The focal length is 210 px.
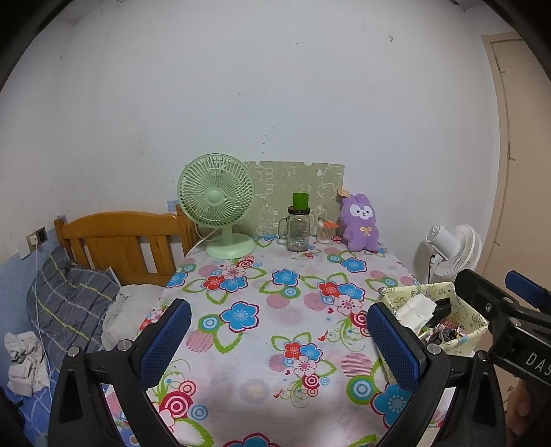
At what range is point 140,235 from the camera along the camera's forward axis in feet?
2.510

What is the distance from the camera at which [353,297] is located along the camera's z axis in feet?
1.570

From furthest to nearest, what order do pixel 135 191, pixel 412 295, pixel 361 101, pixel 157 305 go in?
pixel 135 191 > pixel 361 101 > pixel 157 305 > pixel 412 295

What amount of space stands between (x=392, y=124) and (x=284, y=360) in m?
0.865

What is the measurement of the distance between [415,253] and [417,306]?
2.439 ft

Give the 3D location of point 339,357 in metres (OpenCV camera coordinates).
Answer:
(0.108, 0.207, 0.321)

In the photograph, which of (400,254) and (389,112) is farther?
(400,254)

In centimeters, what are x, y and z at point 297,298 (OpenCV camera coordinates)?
(4.5, 13.5, 48.1)

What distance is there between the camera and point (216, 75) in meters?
0.569

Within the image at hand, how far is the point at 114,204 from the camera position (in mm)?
731

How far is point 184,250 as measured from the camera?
2.626 ft

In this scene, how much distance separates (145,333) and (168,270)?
34.61 inches

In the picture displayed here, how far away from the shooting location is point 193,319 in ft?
1.331

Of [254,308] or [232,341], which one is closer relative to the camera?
[232,341]

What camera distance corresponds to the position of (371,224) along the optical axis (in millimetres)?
699

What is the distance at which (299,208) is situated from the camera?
2.160 ft

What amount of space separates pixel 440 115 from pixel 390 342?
1066mm

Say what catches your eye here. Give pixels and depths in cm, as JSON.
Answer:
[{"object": "purple plush bunny", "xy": [360, 222], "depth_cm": 69.5}, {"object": "worktop", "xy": [261, 330], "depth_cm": 39.0}, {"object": "green desk fan", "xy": [217, 210], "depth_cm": 55.0}, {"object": "wooden headboard", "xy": [120, 241], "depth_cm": 77.0}]
